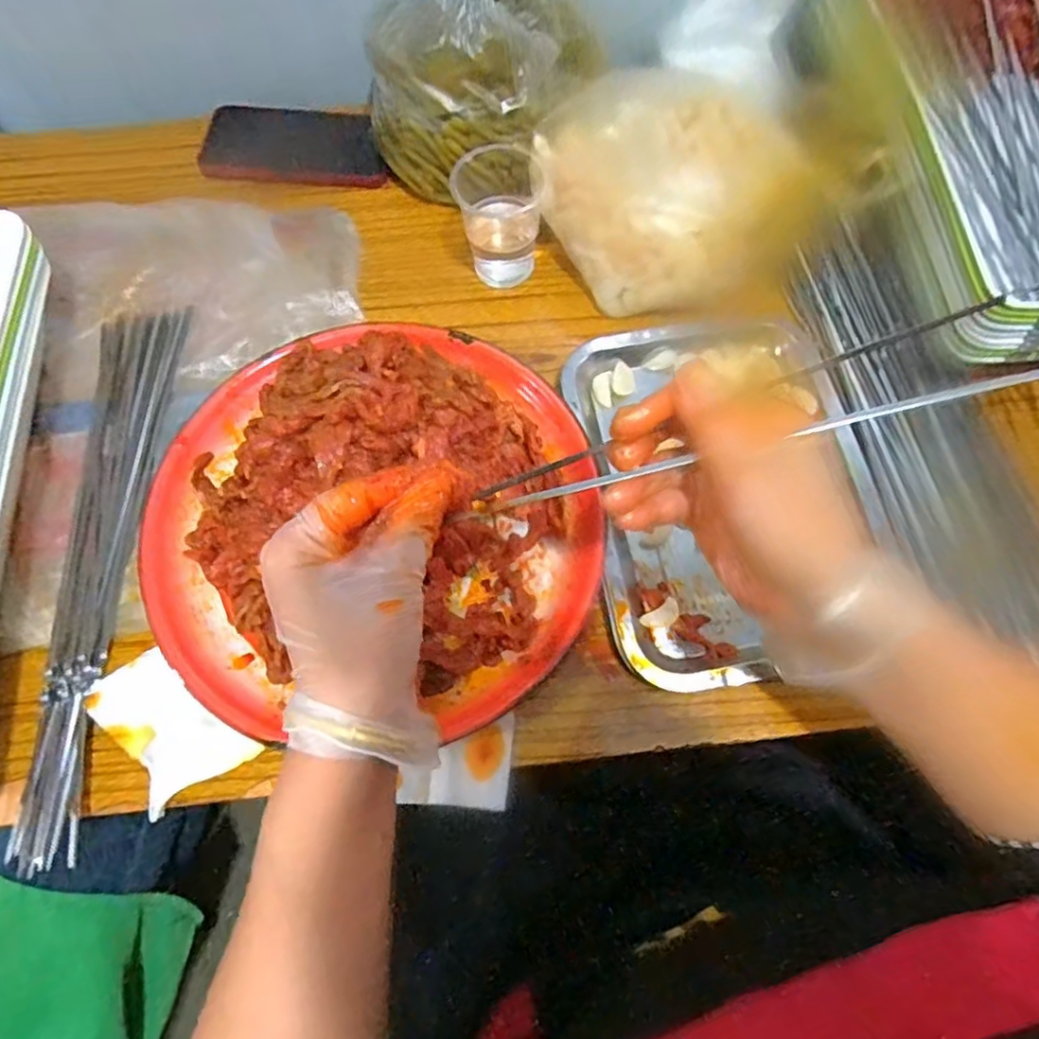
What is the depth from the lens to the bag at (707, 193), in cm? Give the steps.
Opposite edges: (535, 157), (879, 157)
Actual span across the view ≈ 26.4 cm
Apparent span = 879 - 535 = 344 px
Focal length ≈ 640 px
Distance = focal length · actual span / apparent span = 640 · 26.4 / 344 = 49.1 cm
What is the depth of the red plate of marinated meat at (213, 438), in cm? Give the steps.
Opposite edges: (138, 541), (605, 538)
Actual span across the view ≈ 29.6 cm
Apparent span = √((605 - 138)² + (541 - 538)²) = 467 px
Distance = focal length · actual span / apparent span = 640 · 29.6 / 467 = 40.6 cm
